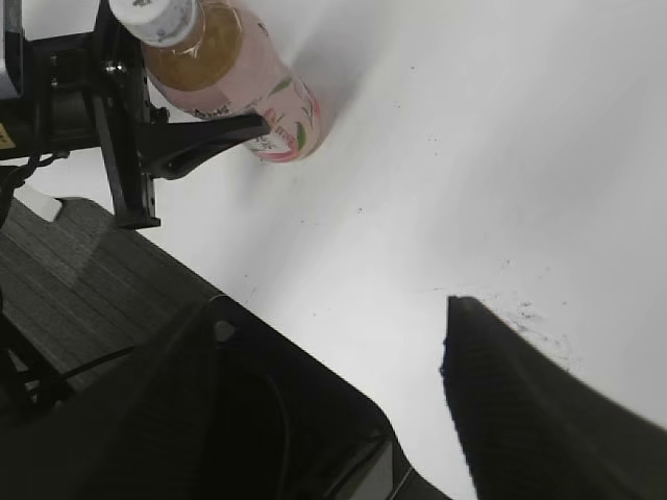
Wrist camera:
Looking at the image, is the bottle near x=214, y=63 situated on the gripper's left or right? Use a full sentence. Horizontally, the bottle near x=214, y=63 is offset from the gripper to the left.
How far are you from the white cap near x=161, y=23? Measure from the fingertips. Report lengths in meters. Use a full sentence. Distance from the claw tips to the white cap near x=161, y=23 is estimated at 0.170 meters.
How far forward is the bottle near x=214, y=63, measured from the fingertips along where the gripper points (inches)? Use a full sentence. The approach-axis offset between the TCP and the bottle near x=214, y=63 is 6.4 inches.
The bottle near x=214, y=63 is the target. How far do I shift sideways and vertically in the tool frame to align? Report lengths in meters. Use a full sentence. The gripper should go 0.053 meters to the left and 0.044 meters up.
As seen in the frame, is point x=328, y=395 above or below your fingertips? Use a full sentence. Point x=328, y=395 appears below the fingertips in the frame.
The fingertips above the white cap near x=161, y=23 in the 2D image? No.
